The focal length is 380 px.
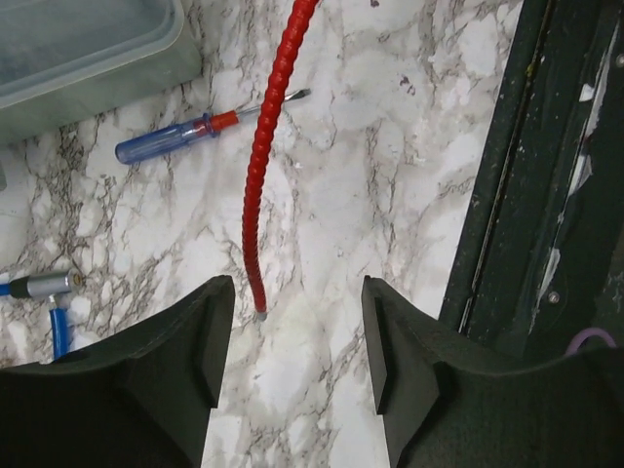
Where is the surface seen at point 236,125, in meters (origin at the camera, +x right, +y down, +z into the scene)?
(-0.077, -0.111, 0.373)

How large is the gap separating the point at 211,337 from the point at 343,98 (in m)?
0.312

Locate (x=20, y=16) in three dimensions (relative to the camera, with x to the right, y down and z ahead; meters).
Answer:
(-0.162, -0.123, 0.209)

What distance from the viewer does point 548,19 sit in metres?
0.368

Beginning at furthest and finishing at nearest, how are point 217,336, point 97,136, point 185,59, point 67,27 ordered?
1. point 97,136
2. point 185,59
3. point 67,27
4. point 217,336

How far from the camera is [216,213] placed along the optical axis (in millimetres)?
380

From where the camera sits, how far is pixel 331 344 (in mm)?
393

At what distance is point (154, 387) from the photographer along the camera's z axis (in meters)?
0.076

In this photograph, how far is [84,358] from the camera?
0.072 m

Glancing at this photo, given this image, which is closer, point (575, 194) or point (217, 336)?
point (217, 336)

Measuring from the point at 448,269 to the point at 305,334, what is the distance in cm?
16.0

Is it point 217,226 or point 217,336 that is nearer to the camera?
point 217,336

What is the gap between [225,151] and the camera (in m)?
0.375

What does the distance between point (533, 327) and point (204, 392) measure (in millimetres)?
385

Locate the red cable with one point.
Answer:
(255, 195)

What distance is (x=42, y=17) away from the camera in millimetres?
213

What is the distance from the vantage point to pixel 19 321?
0.388 m

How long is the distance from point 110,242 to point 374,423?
1.085 ft

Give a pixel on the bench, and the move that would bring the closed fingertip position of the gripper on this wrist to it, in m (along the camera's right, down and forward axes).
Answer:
(390, 146), offset (0.081, -0.109, 0.227)
